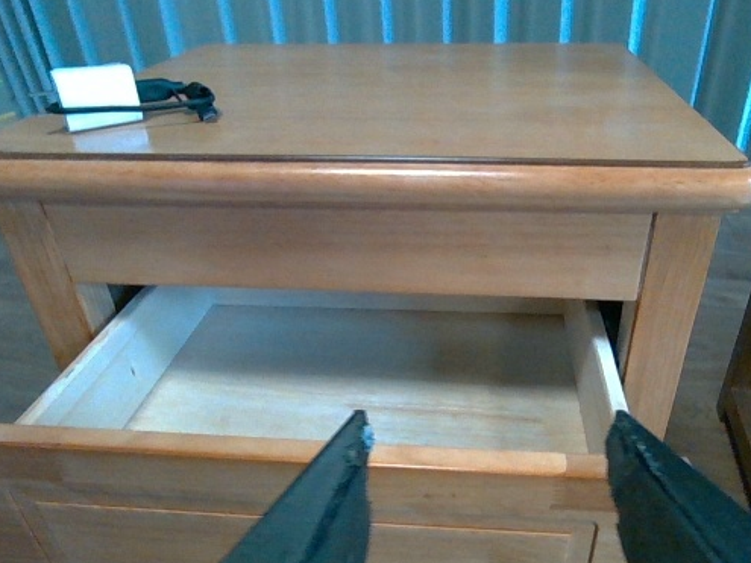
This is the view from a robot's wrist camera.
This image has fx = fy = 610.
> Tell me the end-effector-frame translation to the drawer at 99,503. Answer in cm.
Measured from the fingertips in the gripper's frame, the drawer at 99,503 lies 17.1 cm to the left, 17.0 cm down and 12.7 cm forward.
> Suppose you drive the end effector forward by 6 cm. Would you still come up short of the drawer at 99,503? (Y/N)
Y
